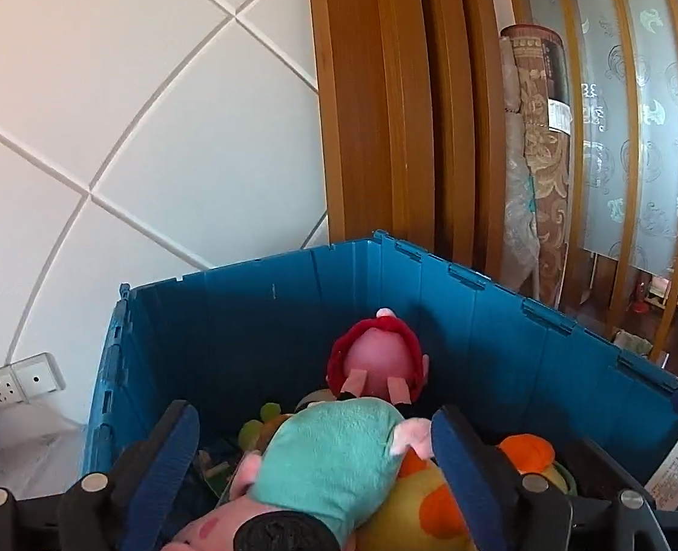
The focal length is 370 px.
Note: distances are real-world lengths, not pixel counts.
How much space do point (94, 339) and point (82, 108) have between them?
39.9cm

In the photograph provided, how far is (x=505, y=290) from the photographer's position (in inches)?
13.78

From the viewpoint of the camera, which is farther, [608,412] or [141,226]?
[141,226]

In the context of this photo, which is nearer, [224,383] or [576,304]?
[224,383]

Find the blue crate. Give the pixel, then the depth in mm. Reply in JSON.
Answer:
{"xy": [252, 323], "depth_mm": 517}

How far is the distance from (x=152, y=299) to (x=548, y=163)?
3.293ft

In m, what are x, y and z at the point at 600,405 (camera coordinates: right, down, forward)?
(0.227, 0.103, 0.247)

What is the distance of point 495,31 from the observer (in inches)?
27.34

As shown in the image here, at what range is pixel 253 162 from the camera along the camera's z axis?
25.21 inches

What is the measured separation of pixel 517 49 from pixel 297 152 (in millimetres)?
717

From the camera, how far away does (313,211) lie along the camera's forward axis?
2.410 ft

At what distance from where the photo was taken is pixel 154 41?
47.6 centimetres

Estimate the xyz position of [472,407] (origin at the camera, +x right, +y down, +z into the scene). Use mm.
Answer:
(159, 151, 398)

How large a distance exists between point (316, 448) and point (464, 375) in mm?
276

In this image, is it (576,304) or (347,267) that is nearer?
(347,267)

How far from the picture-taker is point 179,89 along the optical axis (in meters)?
0.528

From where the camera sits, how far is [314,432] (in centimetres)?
19.2

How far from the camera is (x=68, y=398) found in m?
0.531
